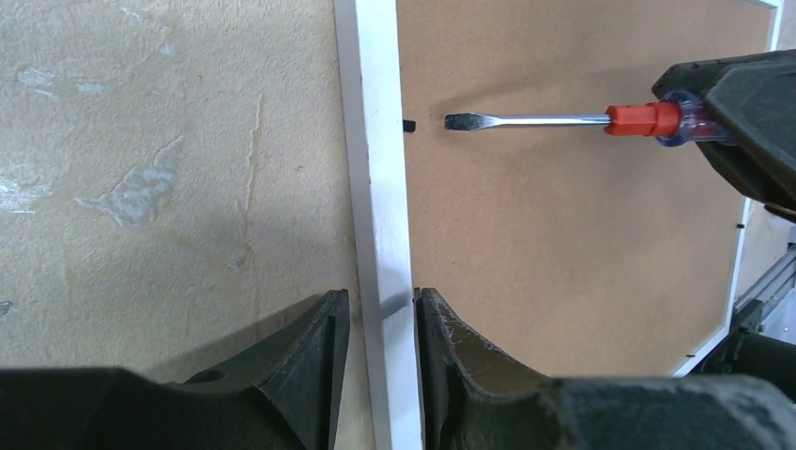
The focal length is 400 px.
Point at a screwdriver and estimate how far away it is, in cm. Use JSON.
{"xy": [672, 119], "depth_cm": 14.0}
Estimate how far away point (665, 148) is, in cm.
28.4
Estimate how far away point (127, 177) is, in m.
0.108
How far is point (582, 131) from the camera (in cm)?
22.1
